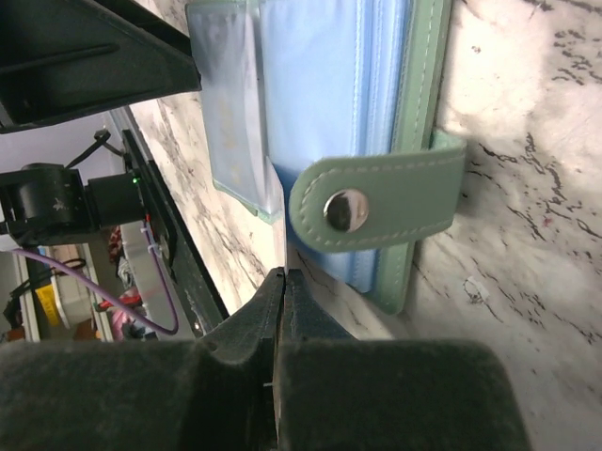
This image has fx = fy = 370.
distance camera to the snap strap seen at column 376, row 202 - 8 centimetres
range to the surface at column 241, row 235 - 24 centimetres
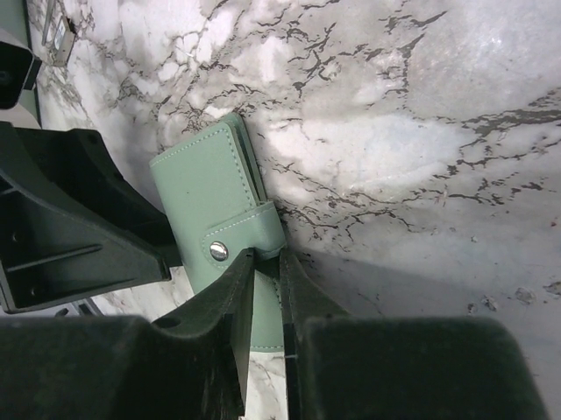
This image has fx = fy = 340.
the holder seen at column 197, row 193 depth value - 16 centimetres
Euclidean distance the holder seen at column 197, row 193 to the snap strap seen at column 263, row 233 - 4 centimetres
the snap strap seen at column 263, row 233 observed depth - 14 centimetres
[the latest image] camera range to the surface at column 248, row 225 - 15 centimetres
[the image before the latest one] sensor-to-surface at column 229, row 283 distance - 29 centimetres
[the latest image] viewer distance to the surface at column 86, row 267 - 18 centimetres
